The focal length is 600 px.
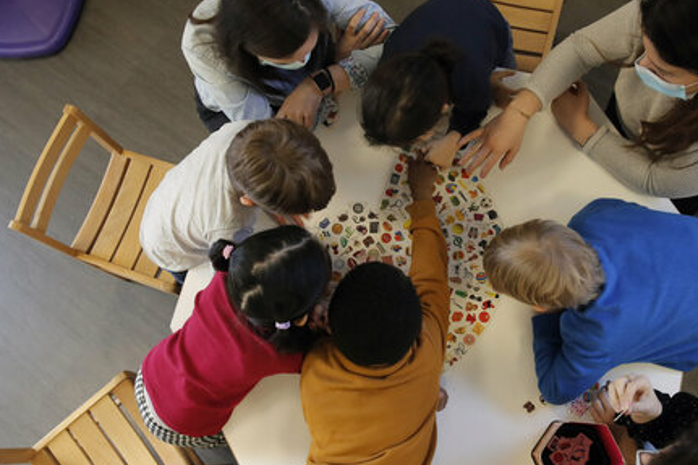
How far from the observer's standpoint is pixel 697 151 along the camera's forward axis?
1331 millimetres

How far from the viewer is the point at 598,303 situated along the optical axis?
4.00ft

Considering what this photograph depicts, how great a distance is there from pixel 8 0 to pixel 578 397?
2744mm

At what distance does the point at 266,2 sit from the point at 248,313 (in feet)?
2.20

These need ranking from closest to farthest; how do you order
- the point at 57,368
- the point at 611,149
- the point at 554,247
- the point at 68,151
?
the point at 554,247, the point at 611,149, the point at 68,151, the point at 57,368

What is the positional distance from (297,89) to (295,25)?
27cm

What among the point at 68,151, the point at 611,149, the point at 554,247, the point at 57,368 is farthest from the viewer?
the point at 57,368

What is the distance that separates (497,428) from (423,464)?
0.67ft

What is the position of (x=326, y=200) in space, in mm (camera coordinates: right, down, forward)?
(-49, -72, 1334)

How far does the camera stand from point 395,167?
5.07ft

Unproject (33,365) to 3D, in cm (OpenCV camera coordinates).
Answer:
(-118, 50, 229)

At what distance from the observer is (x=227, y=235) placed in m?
1.46

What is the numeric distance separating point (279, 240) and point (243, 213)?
26cm

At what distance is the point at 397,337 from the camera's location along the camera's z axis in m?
1.15

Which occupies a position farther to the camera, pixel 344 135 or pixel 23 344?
pixel 23 344

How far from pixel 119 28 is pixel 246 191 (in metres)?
1.73

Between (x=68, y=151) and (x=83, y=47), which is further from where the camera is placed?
(x=83, y=47)

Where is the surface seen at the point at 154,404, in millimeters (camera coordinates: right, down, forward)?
(-482, 428, 1512)

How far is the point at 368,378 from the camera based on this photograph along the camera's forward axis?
1219 mm

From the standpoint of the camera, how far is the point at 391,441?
4.00 ft

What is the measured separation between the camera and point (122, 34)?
2.62 meters

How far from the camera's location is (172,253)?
1.53 meters

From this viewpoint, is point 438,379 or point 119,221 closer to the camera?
point 438,379
